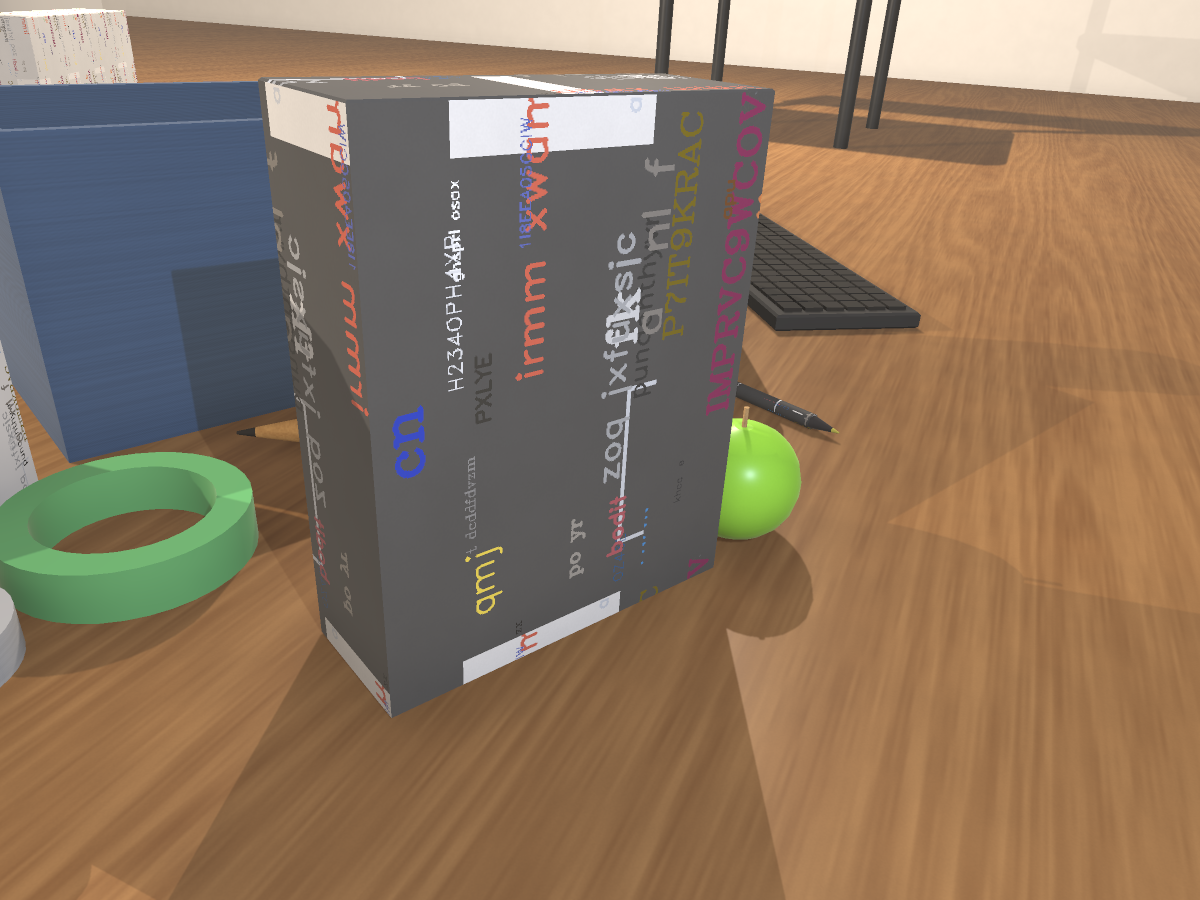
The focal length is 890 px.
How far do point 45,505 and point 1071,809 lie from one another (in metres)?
0.43

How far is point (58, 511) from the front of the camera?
1.351ft

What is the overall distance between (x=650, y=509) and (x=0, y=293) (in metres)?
0.40

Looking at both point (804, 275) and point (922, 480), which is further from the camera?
point (804, 275)

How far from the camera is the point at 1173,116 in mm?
2691

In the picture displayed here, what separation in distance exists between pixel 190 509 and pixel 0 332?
0.22m

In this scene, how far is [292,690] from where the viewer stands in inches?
13.23

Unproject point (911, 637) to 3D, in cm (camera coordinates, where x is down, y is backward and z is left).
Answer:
(8.1, -38.3, -13.4)

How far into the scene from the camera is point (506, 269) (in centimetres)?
28.1

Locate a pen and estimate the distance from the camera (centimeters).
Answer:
[782, 408], 57.5 centimeters

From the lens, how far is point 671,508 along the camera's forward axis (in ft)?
1.26

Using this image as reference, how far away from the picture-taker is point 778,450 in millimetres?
421

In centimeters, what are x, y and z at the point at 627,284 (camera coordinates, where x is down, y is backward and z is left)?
(-5.9, -31.6, -1.0)

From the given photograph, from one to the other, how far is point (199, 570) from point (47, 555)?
0.06 m

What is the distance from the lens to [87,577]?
0.35 metres

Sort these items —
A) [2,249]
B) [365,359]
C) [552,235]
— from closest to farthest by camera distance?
[365,359] < [552,235] < [2,249]

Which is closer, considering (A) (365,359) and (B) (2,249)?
(A) (365,359)

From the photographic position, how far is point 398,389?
0.894 feet
